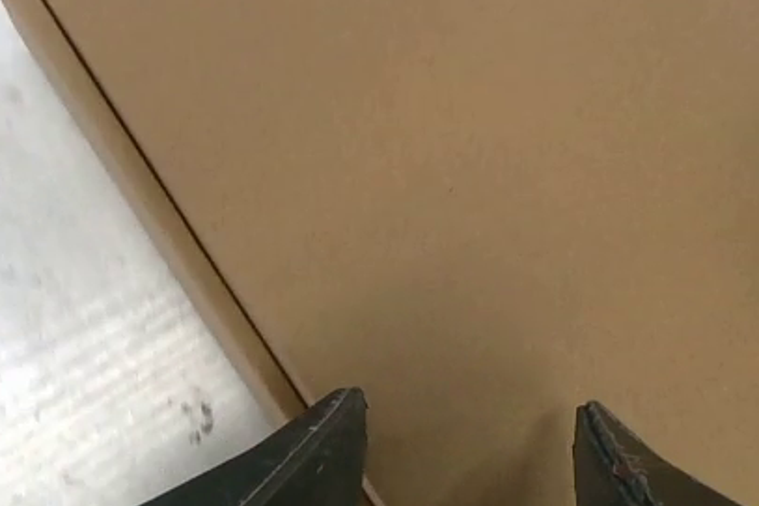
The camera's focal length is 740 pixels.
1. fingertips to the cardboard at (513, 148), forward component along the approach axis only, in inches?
Something like 2.6 inches.
